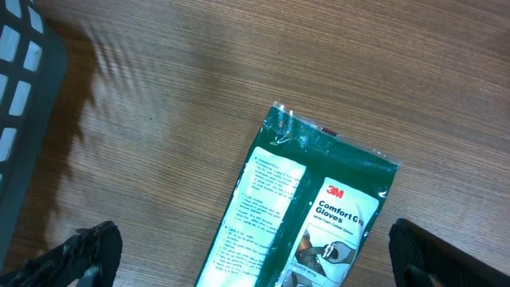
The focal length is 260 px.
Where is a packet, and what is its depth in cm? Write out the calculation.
Location: (314, 183)
Edge pixels: (233, 192), (358, 253)
Size in the image = √((358 − 233)² + (253 − 192)²) = 139 px
Real size ≈ 13.2 cm
Distance = focal length × real size / size in the image = 260 × 13.2 / 139 = 24.7 cm
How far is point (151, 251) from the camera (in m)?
0.246
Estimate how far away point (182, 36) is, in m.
0.257
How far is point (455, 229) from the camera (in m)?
0.260
